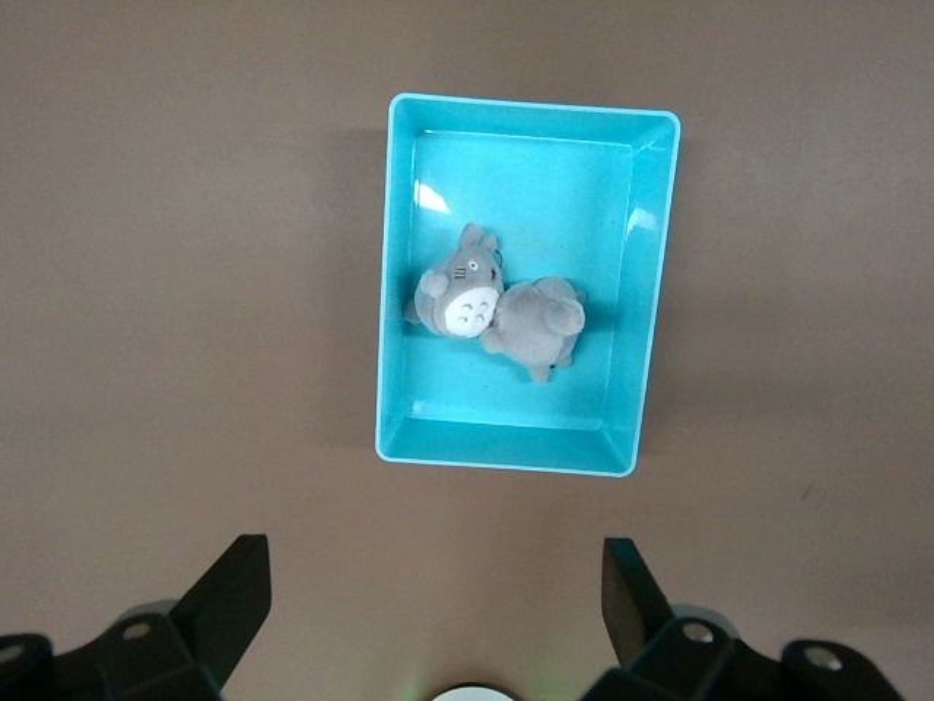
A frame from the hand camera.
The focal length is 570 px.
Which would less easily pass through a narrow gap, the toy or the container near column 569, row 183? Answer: the container
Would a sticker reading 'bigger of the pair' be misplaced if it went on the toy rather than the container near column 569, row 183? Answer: yes
